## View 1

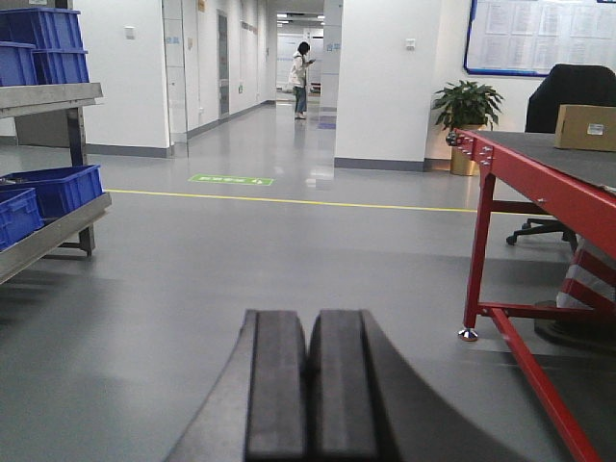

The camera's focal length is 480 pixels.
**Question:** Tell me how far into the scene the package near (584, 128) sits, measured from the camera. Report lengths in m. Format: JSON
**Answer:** {"estimate_m": 1.68}

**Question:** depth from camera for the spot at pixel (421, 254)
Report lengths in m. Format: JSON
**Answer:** {"estimate_m": 2.73}

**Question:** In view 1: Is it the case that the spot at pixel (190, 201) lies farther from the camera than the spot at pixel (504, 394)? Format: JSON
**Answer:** {"estimate": true}

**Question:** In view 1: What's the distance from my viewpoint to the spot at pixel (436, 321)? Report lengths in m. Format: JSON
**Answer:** {"estimate_m": 2.00}

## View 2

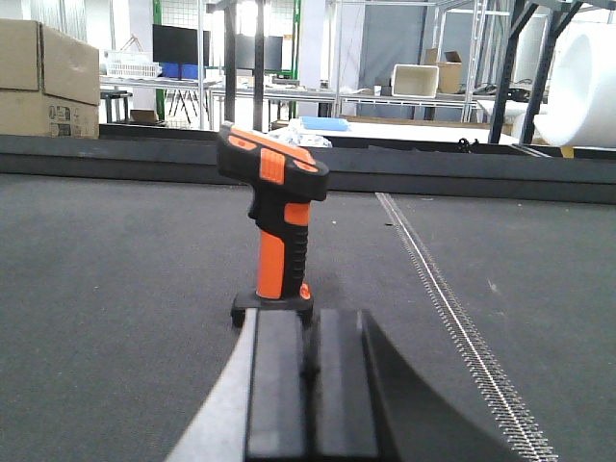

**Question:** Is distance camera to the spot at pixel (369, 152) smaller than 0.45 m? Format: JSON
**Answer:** {"estimate": false}

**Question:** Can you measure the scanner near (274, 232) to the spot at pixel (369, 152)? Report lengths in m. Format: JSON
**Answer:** {"estimate_m": 0.58}

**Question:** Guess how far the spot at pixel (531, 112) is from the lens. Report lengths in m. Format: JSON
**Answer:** {"estimate_m": 2.06}

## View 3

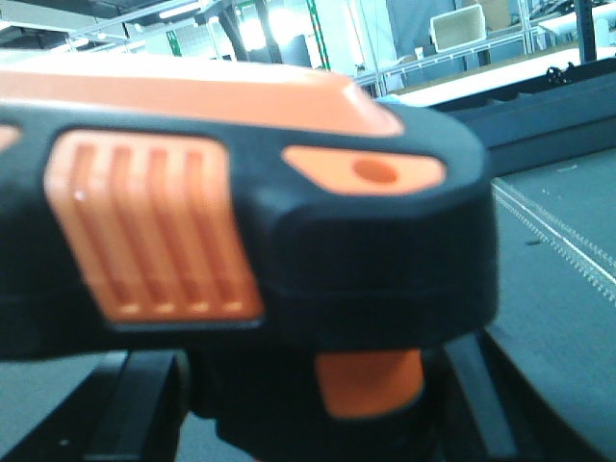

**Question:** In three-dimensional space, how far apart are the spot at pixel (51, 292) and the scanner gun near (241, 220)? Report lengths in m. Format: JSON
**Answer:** {"estimate_m": 0.02}

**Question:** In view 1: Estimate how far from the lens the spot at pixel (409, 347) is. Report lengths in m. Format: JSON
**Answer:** {"estimate_m": 1.82}

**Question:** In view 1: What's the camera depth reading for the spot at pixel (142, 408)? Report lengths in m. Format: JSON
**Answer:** {"estimate_m": 1.44}

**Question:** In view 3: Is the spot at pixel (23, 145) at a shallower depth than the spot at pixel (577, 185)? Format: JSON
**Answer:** {"estimate": true}

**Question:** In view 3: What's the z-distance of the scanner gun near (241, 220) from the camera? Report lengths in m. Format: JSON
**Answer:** {"estimate_m": 0.05}

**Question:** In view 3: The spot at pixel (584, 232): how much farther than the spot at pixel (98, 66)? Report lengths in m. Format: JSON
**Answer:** {"estimate_m": 0.39}

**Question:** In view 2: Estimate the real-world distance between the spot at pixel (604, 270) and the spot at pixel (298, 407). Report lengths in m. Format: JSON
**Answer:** {"estimate_m": 0.69}

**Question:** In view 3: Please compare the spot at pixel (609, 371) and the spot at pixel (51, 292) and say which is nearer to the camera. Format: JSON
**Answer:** {"estimate": "spot at pixel (51, 292)"}

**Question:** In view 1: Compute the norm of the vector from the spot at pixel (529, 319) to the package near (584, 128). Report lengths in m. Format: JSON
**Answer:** {"estimate_m": 0.82}

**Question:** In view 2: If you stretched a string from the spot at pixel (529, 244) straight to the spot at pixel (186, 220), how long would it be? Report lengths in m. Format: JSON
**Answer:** {"estimate_m": 0.53}

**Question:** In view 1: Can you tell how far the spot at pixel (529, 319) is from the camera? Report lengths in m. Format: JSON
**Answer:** {"estimate_m": 2.03}

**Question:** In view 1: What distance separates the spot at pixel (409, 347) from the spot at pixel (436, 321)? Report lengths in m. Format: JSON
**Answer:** {"estimate_m": 0.25}

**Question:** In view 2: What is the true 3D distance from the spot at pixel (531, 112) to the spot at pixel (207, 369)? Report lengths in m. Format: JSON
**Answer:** {"estimate_m": 2.05}

